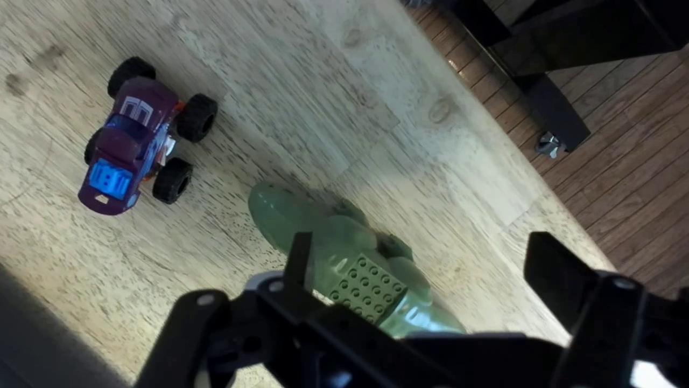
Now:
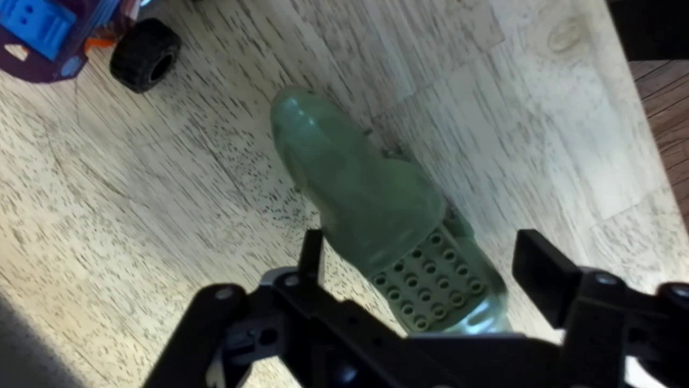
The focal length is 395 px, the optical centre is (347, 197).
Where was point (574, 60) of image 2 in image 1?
[451, 124]
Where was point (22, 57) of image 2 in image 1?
[105, 201]
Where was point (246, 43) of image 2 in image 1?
[233, 157]
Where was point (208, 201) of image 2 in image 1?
[226, 263]
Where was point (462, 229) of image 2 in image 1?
[400, 251]
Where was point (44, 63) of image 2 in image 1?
[117, 202]
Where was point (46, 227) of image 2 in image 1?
[122, 301]
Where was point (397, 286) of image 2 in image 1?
[348, 298]
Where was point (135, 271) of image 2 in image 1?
hidden
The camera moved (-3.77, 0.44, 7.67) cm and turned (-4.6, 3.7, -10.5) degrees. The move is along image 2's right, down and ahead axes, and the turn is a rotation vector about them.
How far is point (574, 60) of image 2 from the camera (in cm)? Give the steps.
Match in image 1: (451, 124)
Lens distortion: small
Without the rotation = (451, 124) rotated by (4.6, -3.7, 10.5) degrees = (440, 110)
Shift in x = 440 - 574 = -134 px
Pixels from centre = 440 - 347 = 93 px
Depth = (focal length * move right - pixels from centre * move ahead) / shift = (395 * (-3.77) - 93 * 7.67) / (-134) = (-1489.15 - 713.31) / (-134) = -2202.46 / (-134) = 16.4 cm
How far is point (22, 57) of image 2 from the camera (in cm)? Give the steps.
Match in image 1: (105, 201)
Lens distortion: small
Without the rotation = (105, 201) rotated by (4.6, -3.7, 10.5) degrees = (73, 120)
Shift in y = 120 - 57 = 63 px
Pixels from centre = 120 - 197 = -77 px
Depth = (focal length * move down - pixels from centre * move ahead) / shift = (395 * 0.44 - (-77) * 7.67) / 63 = (173.8 - (-590.59)) / 63 = 764.39 / 63 = 12.1 cm
